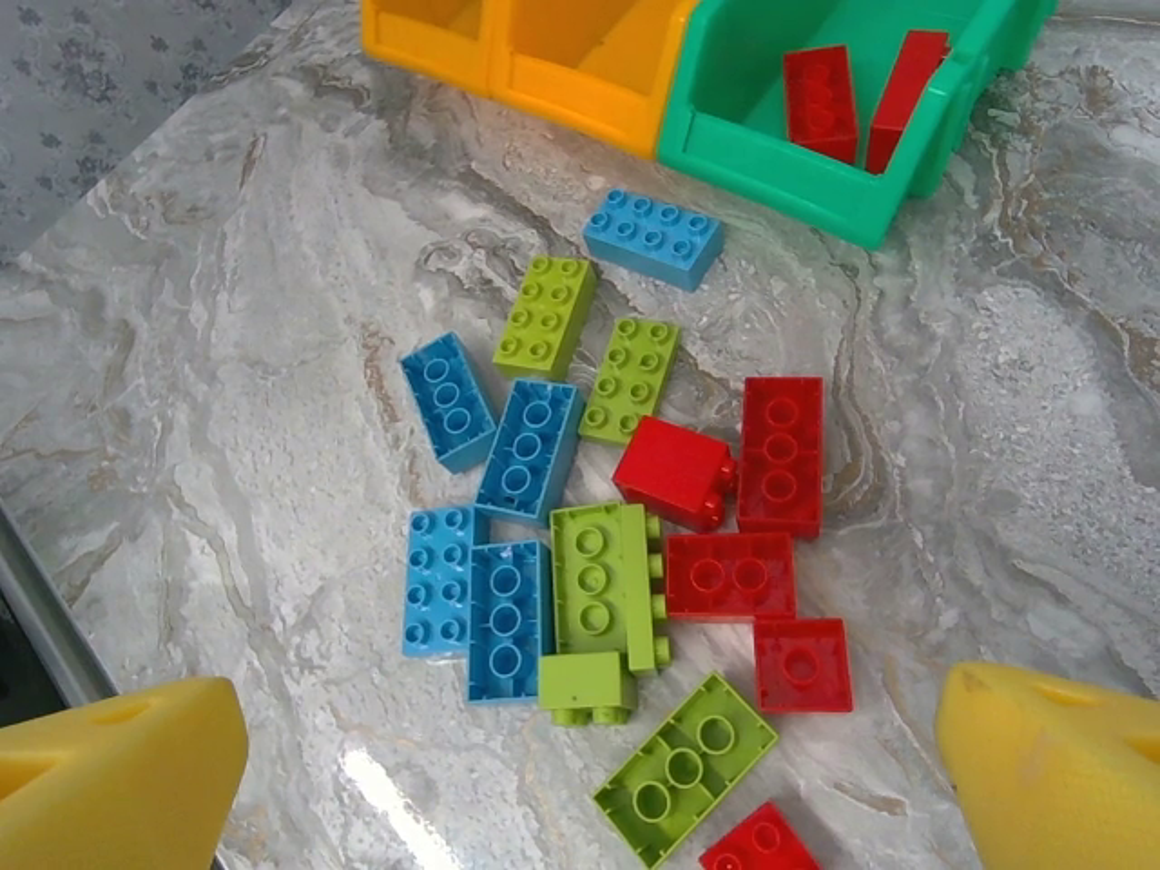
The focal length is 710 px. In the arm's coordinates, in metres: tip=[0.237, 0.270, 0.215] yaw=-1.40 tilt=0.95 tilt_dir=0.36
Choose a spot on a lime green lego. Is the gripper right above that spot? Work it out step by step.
Lime green lego: pixel (715, 738)
Going straight down, the gripper lands at: (723, 765)
Gap right in the image ≈ -0.001 m
Gap up in the image ≈ 0.009 m
Image right, in the arm's axes = (cos(yaw), sin(yaw)) = (cos(-1.40), sin(-1.40)) = (0.170, -0.985)
Image up, in the arm's axes = (-sin(yaw), cos(yaw)) = (0.985, 0.170)
Move = gap right × image right + gap up × image up = -0.001 × (0.170, -0.985) + 0.009 × (0.985, 0.170) = (0.009, 0.003) m
New position = tip + move = (0.237, 0.270) + (0.009, 0.003) = (0.246, 0.273) m
Distance to move = √(0.009² + 0.003²) = 0.009 m
Lined up (within 0.02 m)? 0.009 < 0.02, so yes
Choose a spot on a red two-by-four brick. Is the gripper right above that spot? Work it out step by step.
Red two-by-four brick: pixel (722, 579)
Going straight down, the gripper lands at: (723, 765)
Gap right in the image ≈ 0.007 m
Gap up in the image ≈ 0.065 m
Image right, in the arm's axes = (cos(yaw), sin(yaw)) = (cos(-1.40), sin(-1.40)) = (0.170, -0.985)
Image up, in the arm's axes = (-sin(yaw), cos(yaw)) = (0.985, 0.170)
Move = gap right × image right + gap up × image up = 0.007 × (0.170, -0.985) + 0.065 × (0.985, 0.170) = (0.065, 0.004) m
New position = tip + move = (0.237, 0.270) + (0.065, 0.004) = (0.302, 0.274) m
Distance to move = √(0.065² + 0.004²) = 0.065 m
Lined up (within 0.02 m)? 0.065 ≥ 0.02, so no
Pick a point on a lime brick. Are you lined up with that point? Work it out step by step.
Lime brick: pixel (642, 345)
Going straight down, the gripper lands at: (723, 765)
Gap right in the image ≈ -0.018 m
Gap up in the image ≈ 0.183 m
Image right, in the arm's axes = (cos(yaw), sin(yaw)) = (cos(-1.40), sin(-1.40)) = (0.170, -0.985)
Image up, in the arm's axes = (-sin(yaw), cos(yaw)) = (0.985, 0.170)
Move = gap right × image right + gap up × image up = -0.018 × (0.170, -0.985) + 0.183 × (0.985, 0.170) = (0.177, 0.049) m
New position = tip + move = (0.237, 0.270) + (0.177, 0.049) = (0.414, 0.319) m
Distance to move = √(0.177² + 0.049²) = 0.184 m
Lined up (within 0.02 m)? 0.184 ≥ 0.02, so no
